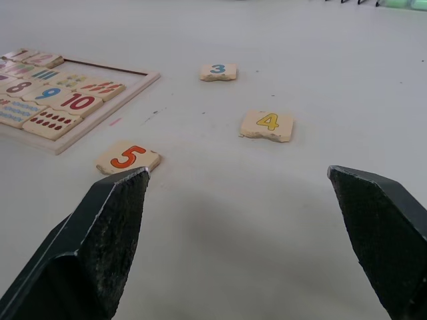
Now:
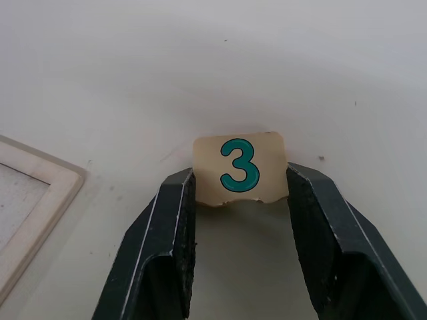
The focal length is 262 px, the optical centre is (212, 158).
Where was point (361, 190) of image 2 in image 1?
[268, 72]
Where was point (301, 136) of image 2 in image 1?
[246, 62]
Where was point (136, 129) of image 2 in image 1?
[178, 64]
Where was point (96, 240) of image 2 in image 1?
[163, 85]
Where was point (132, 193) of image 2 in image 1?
[177, 76]
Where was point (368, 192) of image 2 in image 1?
[271, 72]
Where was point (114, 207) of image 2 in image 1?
[170, 79]
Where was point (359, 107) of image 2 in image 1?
[273, 56]
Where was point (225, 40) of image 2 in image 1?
[217, 43]
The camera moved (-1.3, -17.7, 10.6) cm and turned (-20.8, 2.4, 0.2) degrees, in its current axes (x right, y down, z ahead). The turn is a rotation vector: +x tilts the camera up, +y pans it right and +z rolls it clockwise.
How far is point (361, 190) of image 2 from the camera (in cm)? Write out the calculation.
Same point in image 1: (268, 72)
Lens distortion: small
With the camera's turn undone = (268, 72) rotated by (20.8, -2.4, -0.2) degrees = (267, -53)
Disparity in y = -53 − 190 = -243 px
Pixels from centre = -53 − 158 = -211 px
Depth = (focal length × move down − pixels from centre × move ahead) / disparity = (262 × (-17.7) − (-211) × 10.6) / (-243) = (-4637.4 − (-2236.6)) / (-243) = -2400.8 / (-243) = 9.9 cm
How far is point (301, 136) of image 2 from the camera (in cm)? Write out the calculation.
Same point in image 1: (246, 62)
Lens distortion: small
With the camera's turn undone = (246, 62) rotated by (20.8, -2.4, -0.2) degrees = (241, -68)
Disparity in y = -68 − 136 = -204 px
Pixels from centre = -68 − 158 = -226 px
Depth = (focal length × move down − pixels from centre × move ahead) / disparity = (262 × (-17.7) − (-226) × 10.6) / (-204) = (-4637.4 − (-2395.6)) / (-204) = -2241.8 / (-204) = 11.0 cm
